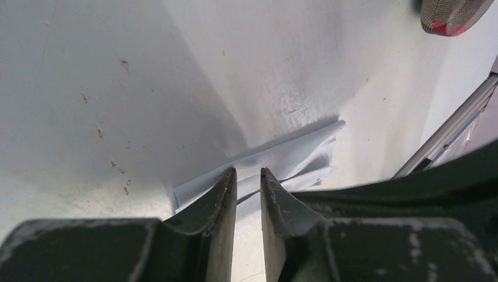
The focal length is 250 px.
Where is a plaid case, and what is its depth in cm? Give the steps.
Position in the image: (455, 14)
Edges: (420, 18), (480, 18)
Span in the image = 480 - 420 = 60 px
Actual span ≈ 3.9 cm
Distance = focal length · actual span / span in the image = 250 · 3.9 / 60 = 16.2 cm
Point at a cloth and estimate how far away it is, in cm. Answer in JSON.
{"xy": [294, 155], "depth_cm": 17.9}
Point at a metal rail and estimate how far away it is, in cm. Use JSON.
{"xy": [452, 132], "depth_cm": 45.0}
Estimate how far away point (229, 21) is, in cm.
10.5
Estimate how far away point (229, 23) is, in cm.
10.6
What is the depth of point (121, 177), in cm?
11.0
